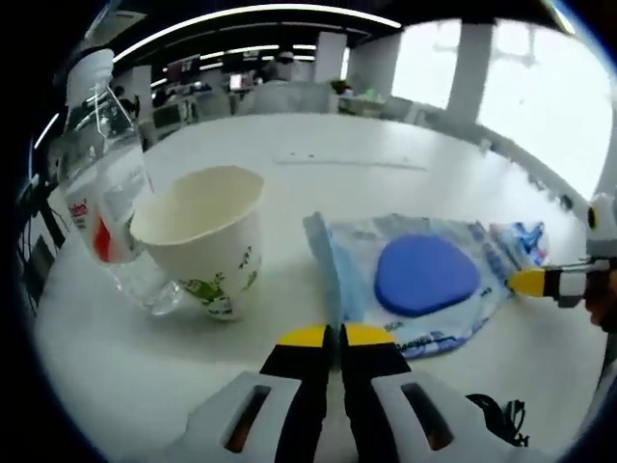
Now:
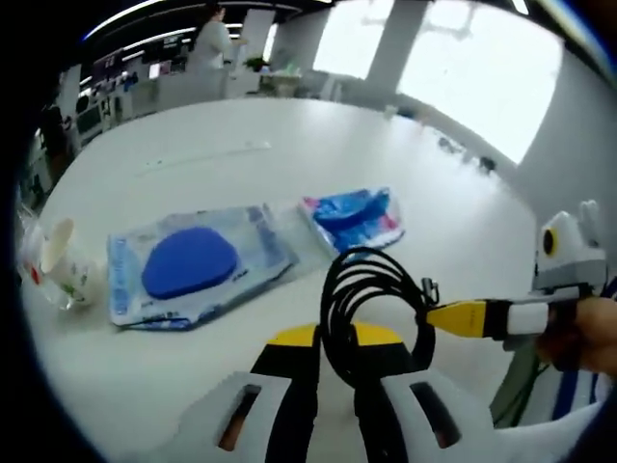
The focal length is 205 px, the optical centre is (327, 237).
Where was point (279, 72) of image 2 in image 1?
[361, 97]
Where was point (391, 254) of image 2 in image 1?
hidden
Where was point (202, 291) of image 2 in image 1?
[458, 308]
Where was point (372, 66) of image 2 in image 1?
[451, 95]
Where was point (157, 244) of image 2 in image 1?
[386, 246]
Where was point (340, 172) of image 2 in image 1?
[492, 203]
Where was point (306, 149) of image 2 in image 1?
[456, 176]
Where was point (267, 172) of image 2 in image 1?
[443, 192]
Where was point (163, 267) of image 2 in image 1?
[410, 278]
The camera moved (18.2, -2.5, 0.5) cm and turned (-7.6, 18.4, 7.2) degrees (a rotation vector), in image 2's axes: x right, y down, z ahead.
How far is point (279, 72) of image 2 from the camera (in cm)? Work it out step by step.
Match in image 1: (361, 97)
Lens distortion: too large to triangulate
Depth: about 235.1 cm
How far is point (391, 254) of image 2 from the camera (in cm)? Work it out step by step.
Match in image 1: hidden, so can't triangulate
Depth: about 26.3 cm
